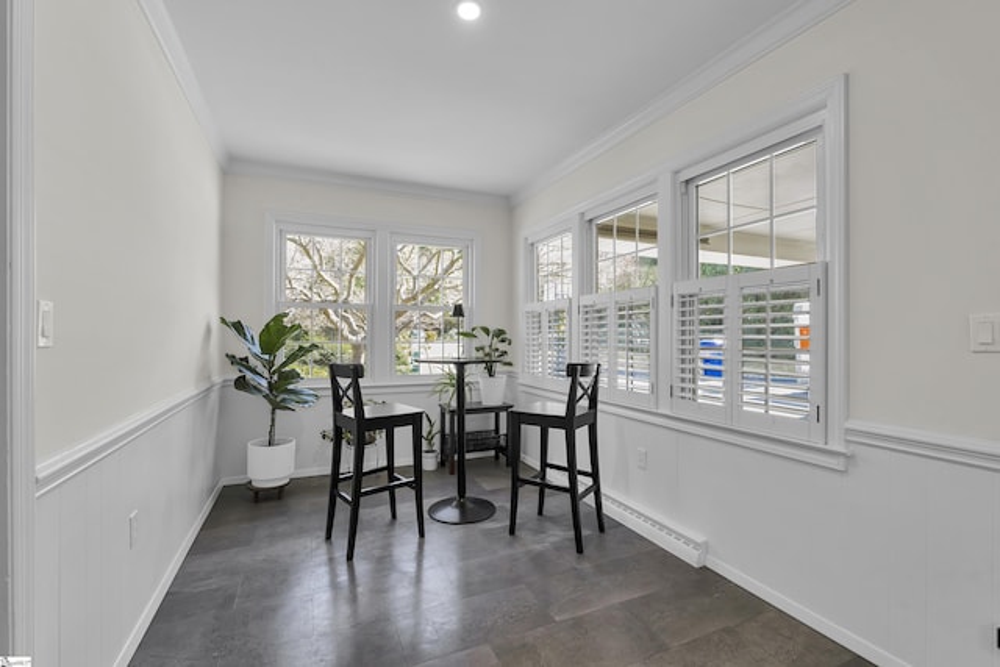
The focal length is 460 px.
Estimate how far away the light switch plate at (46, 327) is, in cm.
118.0
